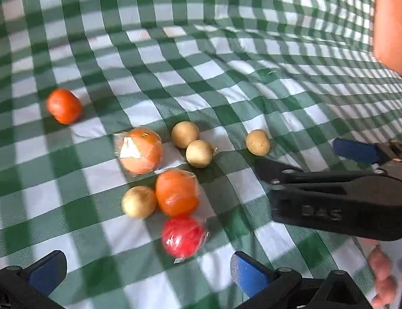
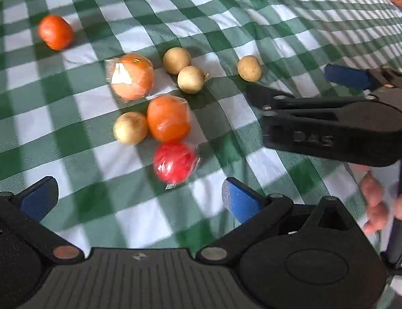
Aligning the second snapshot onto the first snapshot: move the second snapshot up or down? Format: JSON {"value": "down"}
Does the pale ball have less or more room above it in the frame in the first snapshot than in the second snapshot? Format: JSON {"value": "more"}
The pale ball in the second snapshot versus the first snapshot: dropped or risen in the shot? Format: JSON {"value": "risen"}
